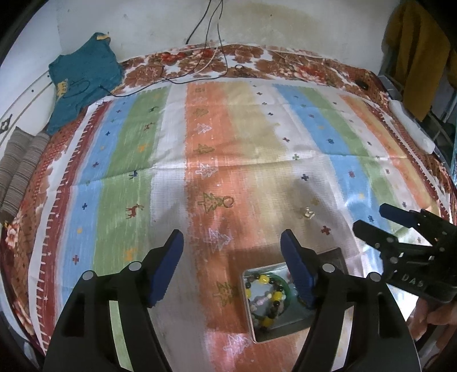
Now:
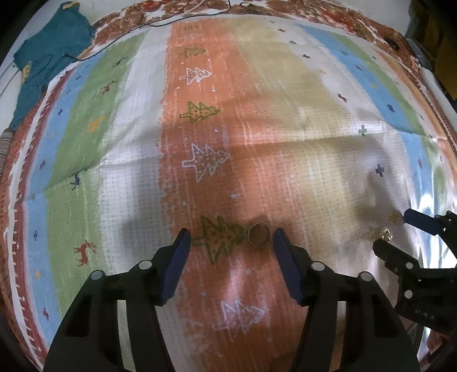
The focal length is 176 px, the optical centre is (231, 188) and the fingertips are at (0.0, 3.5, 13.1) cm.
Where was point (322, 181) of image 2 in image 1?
[262, 181]
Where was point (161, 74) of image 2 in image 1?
[182, 124]
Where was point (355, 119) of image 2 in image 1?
[290, 151]
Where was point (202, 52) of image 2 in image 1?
[206, 113]
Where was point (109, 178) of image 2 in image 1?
[158, 174]
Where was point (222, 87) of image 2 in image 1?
[216, 137]
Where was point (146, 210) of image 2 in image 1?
[176, 190]
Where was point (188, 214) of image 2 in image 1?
[197, 191]
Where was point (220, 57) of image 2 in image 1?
[217, 117]
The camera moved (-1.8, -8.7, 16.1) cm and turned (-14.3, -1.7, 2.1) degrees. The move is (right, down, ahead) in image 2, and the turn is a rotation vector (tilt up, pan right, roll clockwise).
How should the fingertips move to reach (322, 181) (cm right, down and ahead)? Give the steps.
Match in image 1: (262, 181)
Lens distortion: too large to triangulate
Estimated depth ~ 14.5 cm
Right of the camera ~ 8.3 cm
Down from the camera ~ -0.7 cm
From the fingertips = (right, down, depth) - fingertips = (8.3, -0.7, 14.5) - (0.0, 3.5, 13.1) = (8.3, -4.2, 1.4) cm
Is that point where the fingertips would close? no
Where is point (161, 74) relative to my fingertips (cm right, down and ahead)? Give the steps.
Match in image 1: (182, 124)
Lens distortion: too large to triangulate
Estimated depth ~ 19.0 cm
Right of the camera ~ -9.7 cm
Down from the camera ~ -15.7 cm
From the fingertips = (right, down, depth) - fingertips = (-9.7, -15.7, 19.0) - (0.0, 3.5, 13.1) = (-9.7, -19.2, 5.9) cm
Is that point where the fingertips would close? no
